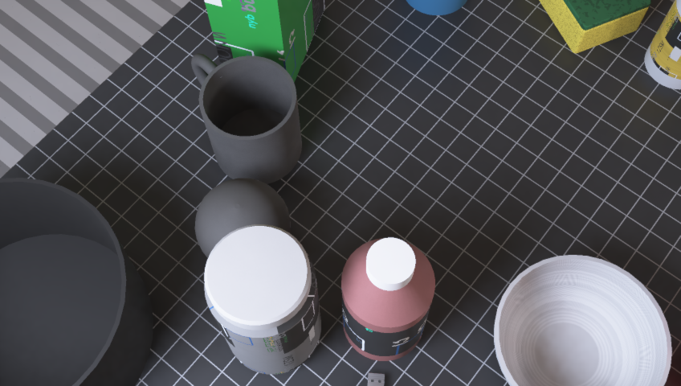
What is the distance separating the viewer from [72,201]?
586mm

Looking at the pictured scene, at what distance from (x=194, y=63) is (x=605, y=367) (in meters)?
0.386

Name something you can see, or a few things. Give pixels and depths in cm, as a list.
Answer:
- mug [250, 111]: 70.5 cm
- jar [264, 297]: 50.7 cm

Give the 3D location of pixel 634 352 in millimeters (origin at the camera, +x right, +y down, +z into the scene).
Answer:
(211, 114, 604)

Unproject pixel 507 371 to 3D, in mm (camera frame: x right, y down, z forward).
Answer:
(113, 120, 566)

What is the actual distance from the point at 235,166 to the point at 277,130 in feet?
0.193

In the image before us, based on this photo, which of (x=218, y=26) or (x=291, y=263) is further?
(x=218, y=26)

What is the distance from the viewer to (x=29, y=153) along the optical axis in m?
0.695

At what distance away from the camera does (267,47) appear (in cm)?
66.0

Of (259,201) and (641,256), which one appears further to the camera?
(641,256)

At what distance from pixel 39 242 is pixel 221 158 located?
157 millimetres

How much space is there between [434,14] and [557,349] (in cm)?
31.1

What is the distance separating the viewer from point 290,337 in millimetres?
537

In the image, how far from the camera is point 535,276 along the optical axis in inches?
23.95

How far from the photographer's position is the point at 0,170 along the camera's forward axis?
4.588ft

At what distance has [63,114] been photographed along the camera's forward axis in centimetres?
144.1

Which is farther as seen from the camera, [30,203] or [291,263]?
[30,203]

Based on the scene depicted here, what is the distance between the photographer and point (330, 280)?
64.7 centimetres
